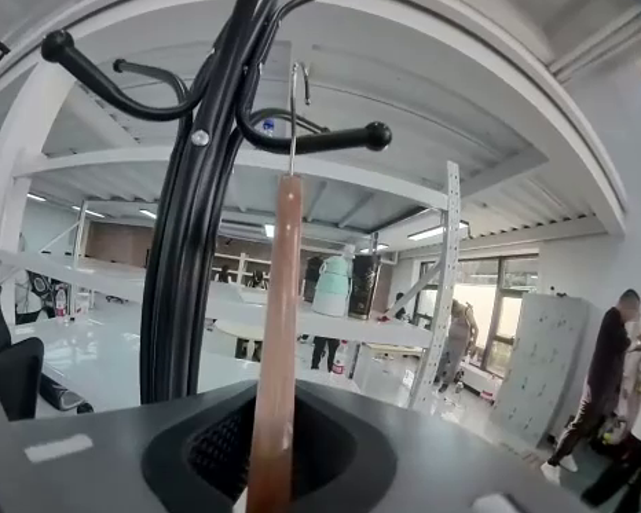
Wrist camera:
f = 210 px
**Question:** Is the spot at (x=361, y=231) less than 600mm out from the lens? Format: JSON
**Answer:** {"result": false}

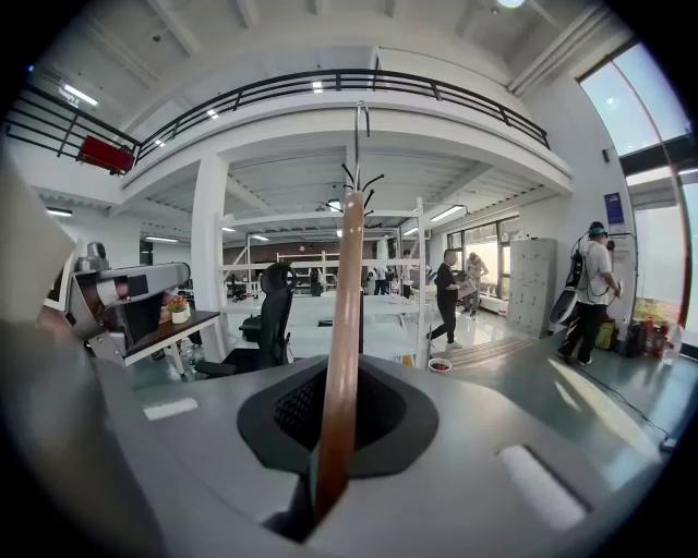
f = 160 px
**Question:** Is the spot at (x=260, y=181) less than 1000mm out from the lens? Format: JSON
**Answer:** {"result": false}

